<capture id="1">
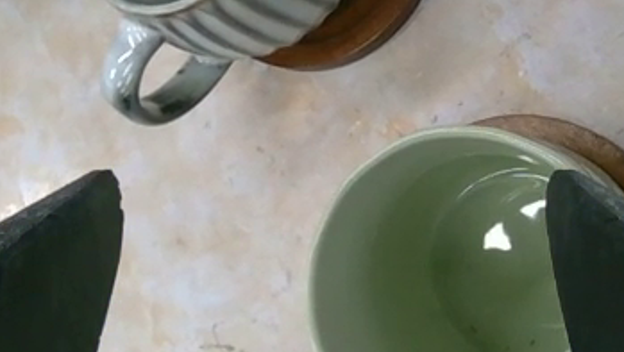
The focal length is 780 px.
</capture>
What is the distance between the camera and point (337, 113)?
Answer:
31.7 cm.
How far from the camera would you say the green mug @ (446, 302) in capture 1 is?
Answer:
28.1 cm.
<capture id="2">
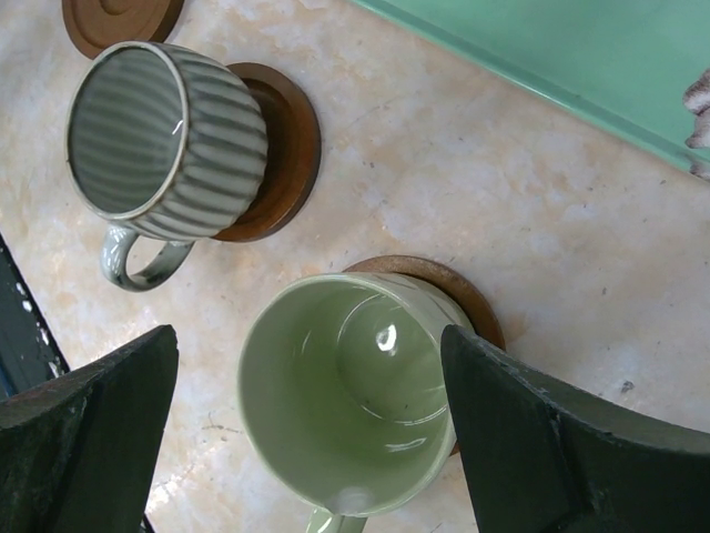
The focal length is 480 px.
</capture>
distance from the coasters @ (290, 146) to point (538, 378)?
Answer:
21.1 cm.
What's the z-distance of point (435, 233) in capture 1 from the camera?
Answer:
28.1 cm.
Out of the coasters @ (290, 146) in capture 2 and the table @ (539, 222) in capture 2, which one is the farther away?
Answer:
The coasters.
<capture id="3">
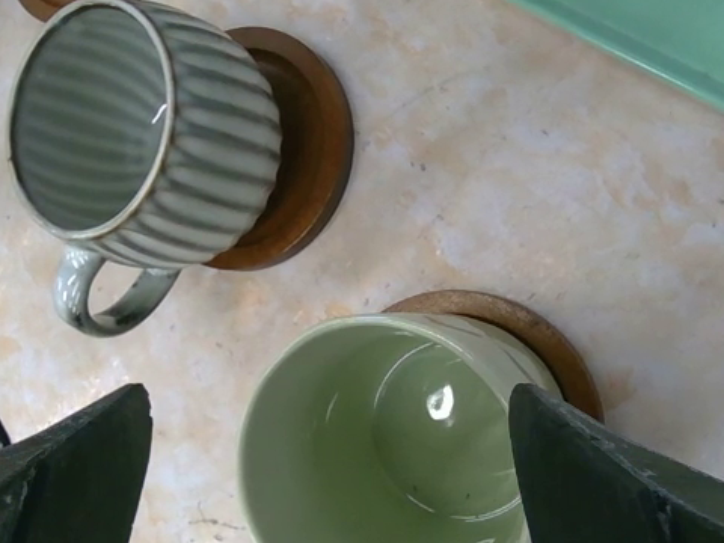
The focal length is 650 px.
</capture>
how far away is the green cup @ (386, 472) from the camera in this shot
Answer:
25.3 cm.
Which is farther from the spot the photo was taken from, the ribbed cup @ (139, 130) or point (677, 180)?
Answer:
The ribbed cup @ (139, 130).
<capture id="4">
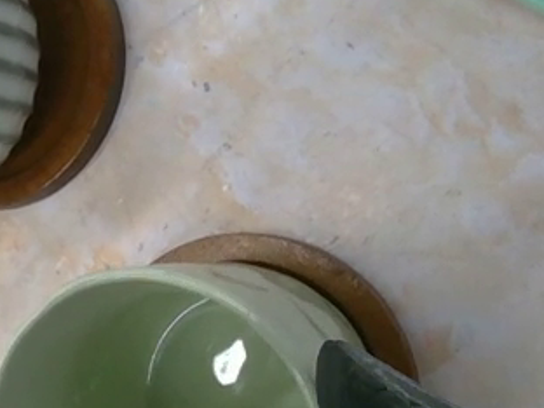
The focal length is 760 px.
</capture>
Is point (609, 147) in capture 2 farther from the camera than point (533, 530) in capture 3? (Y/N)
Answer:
Y.
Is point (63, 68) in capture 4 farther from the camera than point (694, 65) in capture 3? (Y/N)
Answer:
Y.
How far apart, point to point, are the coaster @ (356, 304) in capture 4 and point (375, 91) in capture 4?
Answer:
6.8 cm.
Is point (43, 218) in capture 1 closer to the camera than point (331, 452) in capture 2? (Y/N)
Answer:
Y.
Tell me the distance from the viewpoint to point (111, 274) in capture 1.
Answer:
14.7 cm.
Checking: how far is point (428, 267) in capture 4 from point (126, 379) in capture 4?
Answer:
10.0 cm.
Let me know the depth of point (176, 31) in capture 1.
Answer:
26.0 cm.
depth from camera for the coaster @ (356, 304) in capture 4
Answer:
24.2 cm.
